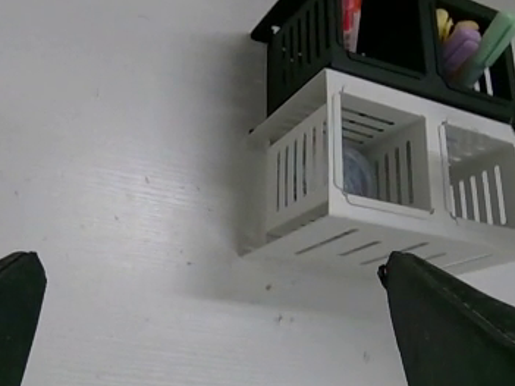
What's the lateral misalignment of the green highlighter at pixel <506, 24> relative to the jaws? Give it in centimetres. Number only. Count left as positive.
-22.4
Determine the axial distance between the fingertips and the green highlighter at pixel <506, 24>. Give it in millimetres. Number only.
316
